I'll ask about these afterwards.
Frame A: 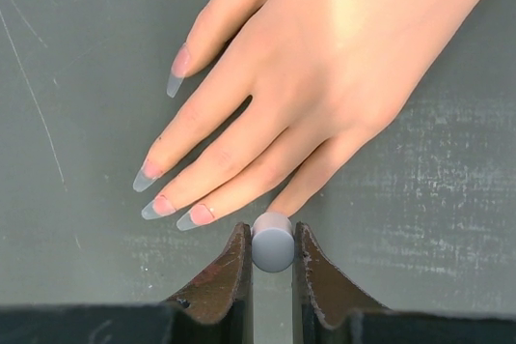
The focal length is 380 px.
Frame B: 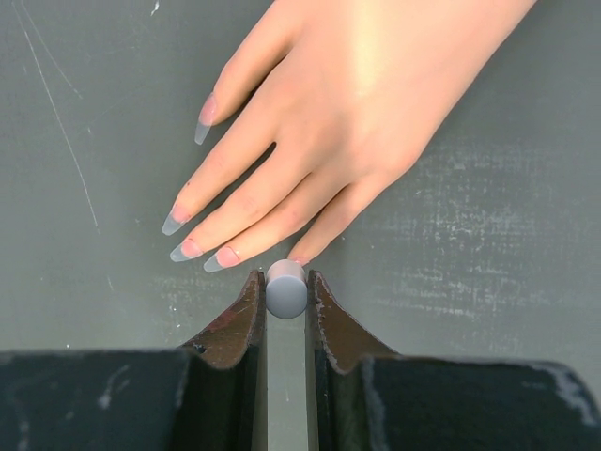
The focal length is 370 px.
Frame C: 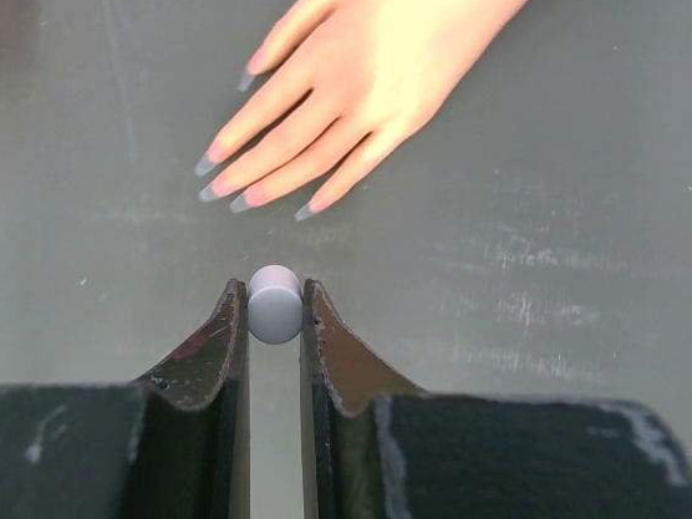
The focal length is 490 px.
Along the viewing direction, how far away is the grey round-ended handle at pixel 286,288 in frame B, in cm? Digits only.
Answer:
12.6
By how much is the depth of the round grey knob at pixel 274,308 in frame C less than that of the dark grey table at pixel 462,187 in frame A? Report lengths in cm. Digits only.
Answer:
4.3
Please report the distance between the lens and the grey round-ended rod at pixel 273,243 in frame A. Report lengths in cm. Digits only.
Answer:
12.6
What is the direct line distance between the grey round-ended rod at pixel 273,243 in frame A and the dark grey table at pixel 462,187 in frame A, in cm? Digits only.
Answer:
9.6
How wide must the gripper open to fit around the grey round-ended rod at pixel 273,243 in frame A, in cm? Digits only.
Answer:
1.4
